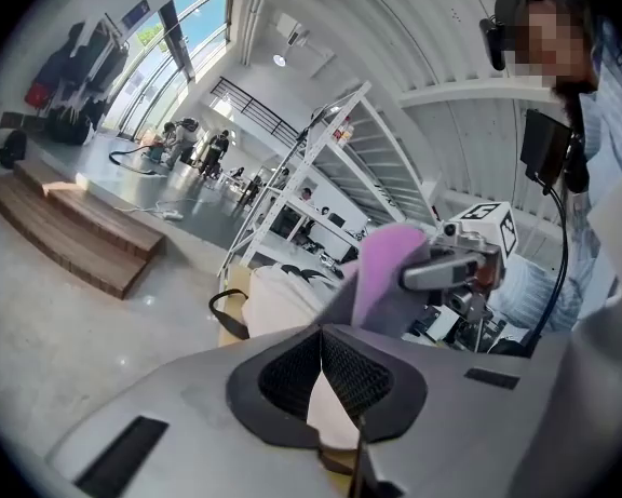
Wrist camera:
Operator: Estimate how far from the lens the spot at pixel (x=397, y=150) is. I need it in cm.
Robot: 111.2 centimetres
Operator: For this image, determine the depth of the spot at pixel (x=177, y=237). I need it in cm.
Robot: 125.1 centimetres
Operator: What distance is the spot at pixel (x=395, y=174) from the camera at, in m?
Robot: 1.498 metres
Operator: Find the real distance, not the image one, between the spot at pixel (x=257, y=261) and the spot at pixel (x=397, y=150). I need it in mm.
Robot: 1659 millimetres
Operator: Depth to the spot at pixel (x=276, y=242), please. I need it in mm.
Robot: 1314 millimetres
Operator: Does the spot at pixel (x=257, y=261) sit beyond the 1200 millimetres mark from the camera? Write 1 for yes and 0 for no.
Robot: 1
